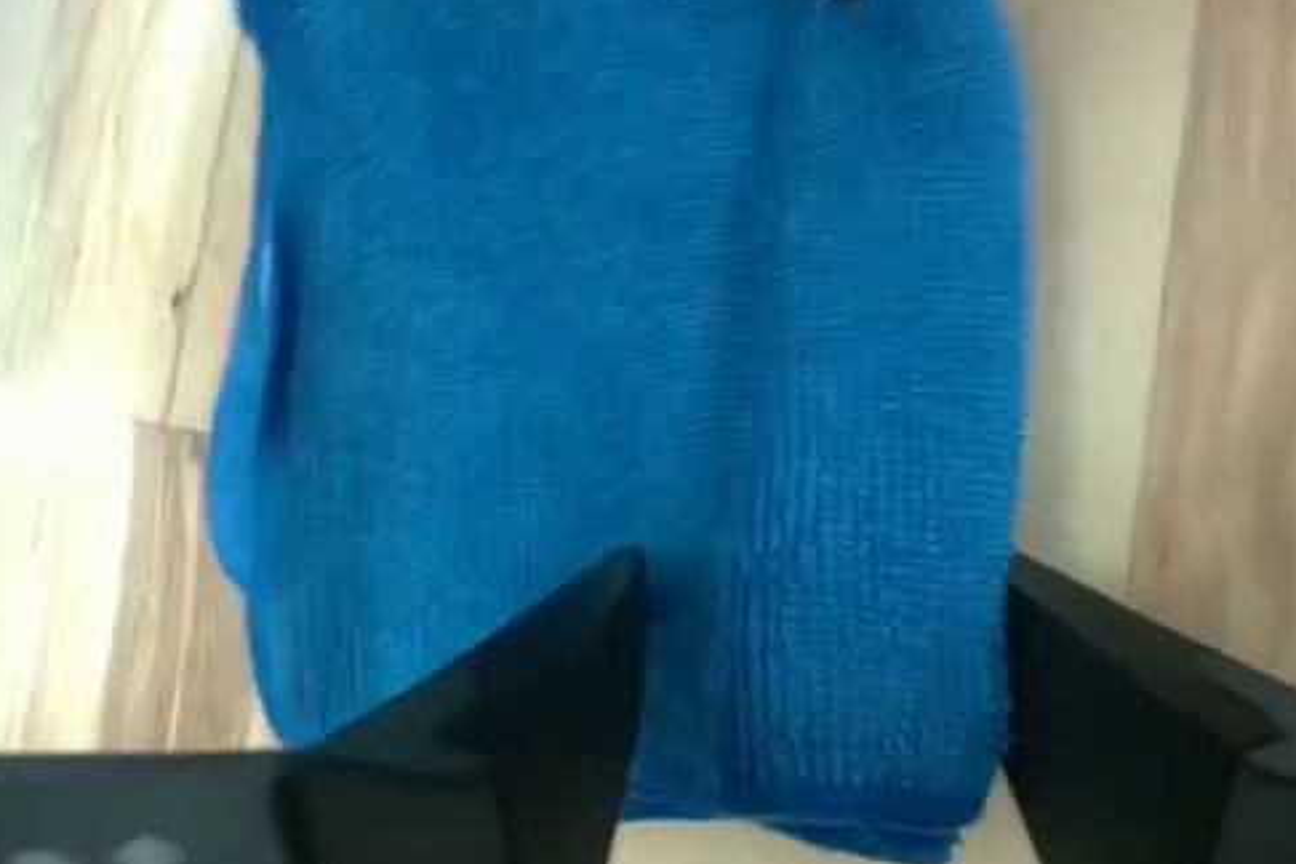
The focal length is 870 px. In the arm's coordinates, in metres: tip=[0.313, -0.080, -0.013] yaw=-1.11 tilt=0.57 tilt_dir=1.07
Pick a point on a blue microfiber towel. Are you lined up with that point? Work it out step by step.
Blue microfiber towel: at (630, 321)
Where the gripper would land: (796, 583)
Error right in the picture ≈ -0.019 m
Error up in the picture ≈ 0.034 m
Picture right, in the arm's axes = (cos(yaw), sin(yaw)) = (cos(-1.11), sin(-1.11)) = (0.445, -0.896)
Picture up, in the arm's axes = (-sin(yaw), cos(yaw)) = (0.896, 0.445)
Move = error right × picture right + error up × picture up = -0.019 × (0.445, -0.896) + 0.034 × (0.896, 0.445) = (0.022, 0.032) m
Goal = tip + move = (0.313, -0.080) + (0.022, 0.032) = (0.335, -0.048) m
Distance to move = √(0.022² + 0.032²) = 0.039 m
Lined up (within 0.02 m)? 0.039 ≥ 0.02, so no
